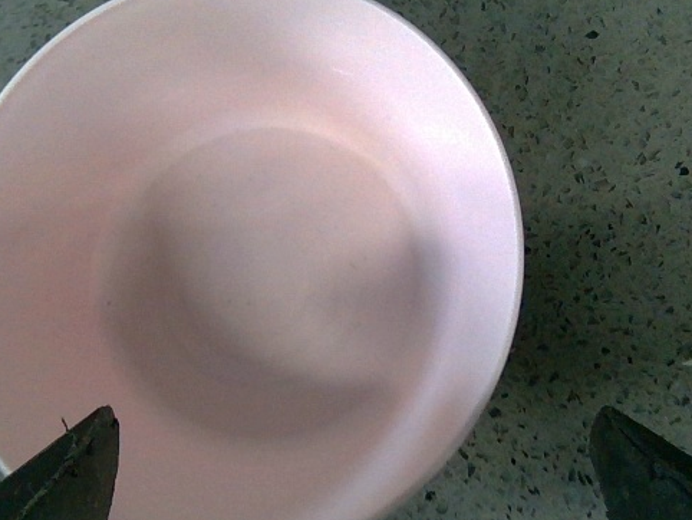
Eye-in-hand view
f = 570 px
Q1. Estimate the camera's range to the empty bowl near 228,267. In mm, please. Roughly is fine. Number only.
A1. 152

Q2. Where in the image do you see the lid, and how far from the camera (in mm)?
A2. Lid not found.

